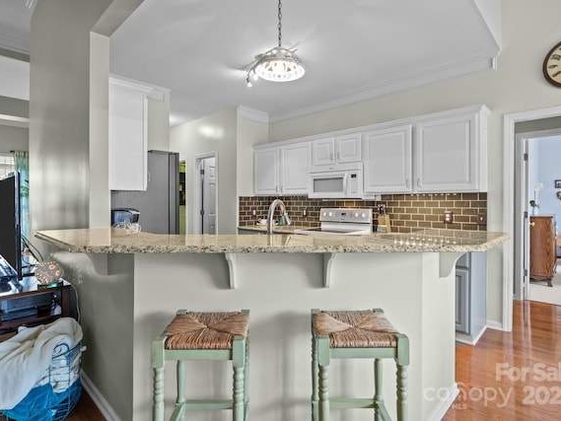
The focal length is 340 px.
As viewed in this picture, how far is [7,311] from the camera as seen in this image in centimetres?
213

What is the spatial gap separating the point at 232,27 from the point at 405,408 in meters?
2.78

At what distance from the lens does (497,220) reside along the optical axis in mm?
3145

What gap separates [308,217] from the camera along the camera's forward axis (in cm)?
483

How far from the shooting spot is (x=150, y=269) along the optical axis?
5.26 feet

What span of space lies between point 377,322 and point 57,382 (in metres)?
1.72

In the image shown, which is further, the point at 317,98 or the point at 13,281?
the point at 317,98

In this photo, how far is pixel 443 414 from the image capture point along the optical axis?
75.6 inches

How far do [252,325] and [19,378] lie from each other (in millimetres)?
1186

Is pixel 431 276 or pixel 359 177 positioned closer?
pixel 431 276

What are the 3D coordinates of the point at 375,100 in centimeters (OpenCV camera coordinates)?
(113, -132, 399)

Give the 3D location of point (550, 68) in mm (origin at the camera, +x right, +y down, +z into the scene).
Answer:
(2343, -1231, 2898)

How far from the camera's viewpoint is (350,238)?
157 centimetres

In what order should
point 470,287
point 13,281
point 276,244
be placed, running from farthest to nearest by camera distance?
point 470,287 → point 13,281 → point 276,244

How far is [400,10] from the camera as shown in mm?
2432

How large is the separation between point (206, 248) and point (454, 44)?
9.68 ft

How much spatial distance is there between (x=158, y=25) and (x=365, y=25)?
1639 millimetres

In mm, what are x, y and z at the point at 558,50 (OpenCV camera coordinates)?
(2398, -1378, 2882)

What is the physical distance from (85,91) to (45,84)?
92 centimetres

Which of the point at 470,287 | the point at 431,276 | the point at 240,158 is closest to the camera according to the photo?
the point at 431,276

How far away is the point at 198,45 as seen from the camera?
3.01 meters

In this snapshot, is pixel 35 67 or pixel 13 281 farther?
pixel 35 67

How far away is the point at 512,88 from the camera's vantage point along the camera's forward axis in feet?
10.1
